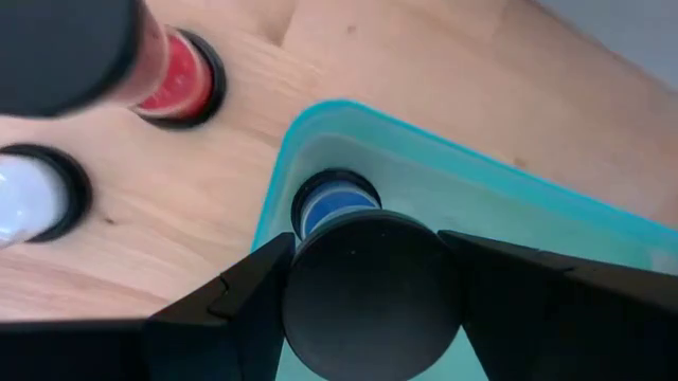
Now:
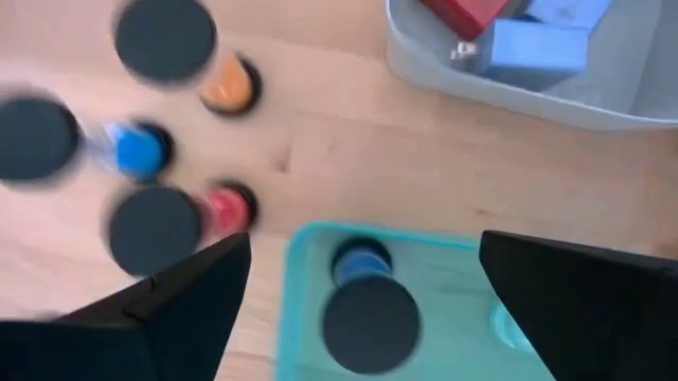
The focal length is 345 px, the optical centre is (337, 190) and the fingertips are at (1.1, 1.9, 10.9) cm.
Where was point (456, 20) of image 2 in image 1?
out of view
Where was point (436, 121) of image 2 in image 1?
[499, 25]
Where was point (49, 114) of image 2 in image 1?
out of view
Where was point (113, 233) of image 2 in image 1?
out of view
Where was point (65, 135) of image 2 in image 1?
out of view
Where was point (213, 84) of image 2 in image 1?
out of view
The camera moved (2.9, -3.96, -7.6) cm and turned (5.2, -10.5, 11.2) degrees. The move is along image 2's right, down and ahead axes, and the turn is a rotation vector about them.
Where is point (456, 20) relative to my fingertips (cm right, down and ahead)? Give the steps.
In image 1: out of view, so can't triangulate
Depth by eye ≈ 23.2 cm
Right of the camera = (x − centre x) × depth / focal length = (456 − 337) × 23.2 / 345 = 8.0 cm
Down from the camera = (y − centre y) × depth / focal length = (20 − 190) × 23.2 / 345 = -11.4 cm
Offset = (right, down, depth) − fingertips = (8.0, -11.4, 23.2) − (1.1, 1.9, 10.9) = (6.9, -13.3, 12.3) cm
Would closing now pinch that exact spot? no
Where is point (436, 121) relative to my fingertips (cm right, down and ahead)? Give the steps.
In image 1: (499, 25)
Lens distortion: small
Corrected for the turn = (499, 25) rotated by (-5.2, 10.5, -11.2) degrees = (538, 12)
Shift in y = 12 − 121 = -109 px
Pixels from centre = 12 − 190 = -178 px
Depth = (focal length × move down − pixels from centre × move ahead) / shift = (345 × (-3.96) − (-178) × (-7.6)) / (-109) = (-1366.2 − 1352.8) / (-109) = -2719 / (-109) = 24.9 cm
Right of the camera = (x − centre x) × depth / focal length = (436 − 337) × 24.9 / 345 = 7.1 cm
Down from the camera = (y − centre y) × depth / focal length = (121 − 190) × 24.9 / 345 = -5.0 cm
Offset = (right, down, depth) − fingertips = (7.1, -5.0, 24.9) − (1.1, 1.9, 10.9) = (6.0, -6.9, 14.0) cm
Would closing now pinch that exact spot? no
